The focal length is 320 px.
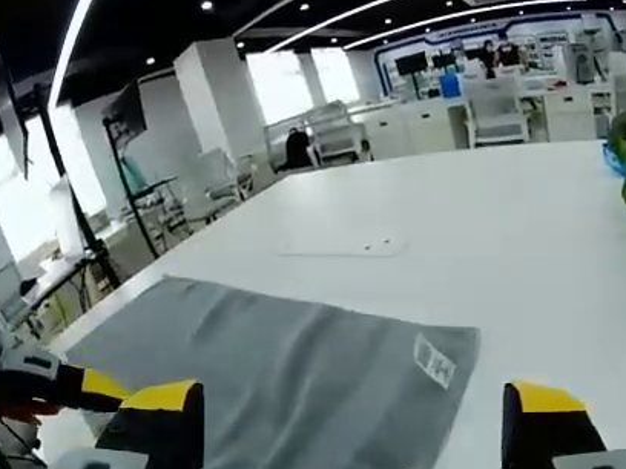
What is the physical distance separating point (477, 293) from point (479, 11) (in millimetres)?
7087

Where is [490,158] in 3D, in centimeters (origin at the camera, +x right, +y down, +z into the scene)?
(46.2, -20.5, 75.1)

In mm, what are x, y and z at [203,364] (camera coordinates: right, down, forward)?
(-145, 166, 383)

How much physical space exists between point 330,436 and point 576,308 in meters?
0.269

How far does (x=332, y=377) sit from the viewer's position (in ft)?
0.980

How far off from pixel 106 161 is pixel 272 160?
2.955 m

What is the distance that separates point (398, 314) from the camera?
35.1cm

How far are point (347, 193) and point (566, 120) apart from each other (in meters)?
2.143

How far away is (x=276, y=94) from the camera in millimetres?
5575

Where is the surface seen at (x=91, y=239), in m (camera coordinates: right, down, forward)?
(-0.757, 0.013, 0.919)

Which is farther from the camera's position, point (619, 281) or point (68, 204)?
point (68, 204)

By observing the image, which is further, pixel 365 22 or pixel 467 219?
pixel 365 22

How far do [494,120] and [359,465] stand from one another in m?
2.588

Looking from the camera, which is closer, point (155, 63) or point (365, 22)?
point (155, 63)

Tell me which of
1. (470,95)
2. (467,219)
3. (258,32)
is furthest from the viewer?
(258,32)

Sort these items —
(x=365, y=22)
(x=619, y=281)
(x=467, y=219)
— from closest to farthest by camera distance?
1. (x=619, y=281)
2. (x=467, y=219)
3. (x=365, y=22)

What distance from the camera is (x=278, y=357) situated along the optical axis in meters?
0.352

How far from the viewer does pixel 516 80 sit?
197.3cm

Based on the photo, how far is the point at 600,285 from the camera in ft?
0.815

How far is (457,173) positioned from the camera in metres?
0.712

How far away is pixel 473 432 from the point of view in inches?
7.46

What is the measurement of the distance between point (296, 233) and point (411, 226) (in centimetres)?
25.5

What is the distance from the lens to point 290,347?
0.364m
